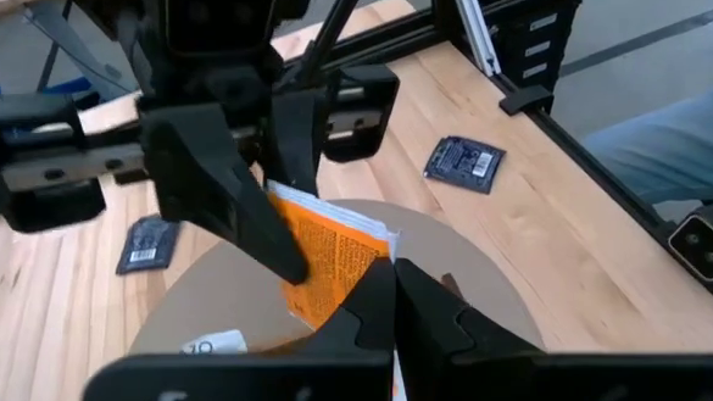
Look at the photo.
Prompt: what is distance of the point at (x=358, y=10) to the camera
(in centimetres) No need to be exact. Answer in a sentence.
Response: The estimated depth of the point at (x=358, y=10) from the camera is 68 cm.

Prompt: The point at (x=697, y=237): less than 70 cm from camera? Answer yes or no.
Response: Yes.

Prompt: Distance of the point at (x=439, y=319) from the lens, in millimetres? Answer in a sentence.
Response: From the viewpoint of this photo, the point at (x=439, y=319) is 68 mm away.

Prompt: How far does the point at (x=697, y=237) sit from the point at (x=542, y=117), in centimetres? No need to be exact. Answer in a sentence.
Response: The direct distance between the point at (x=542, y=117) and the point at (x=697, y=237) works out to 21 cm.

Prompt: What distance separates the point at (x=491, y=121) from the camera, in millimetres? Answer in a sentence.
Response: Along the camera's viewing axis, the point at (x=491, y=121) is 473 mm out.

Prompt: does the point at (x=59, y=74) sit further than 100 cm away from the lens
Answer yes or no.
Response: Yes.

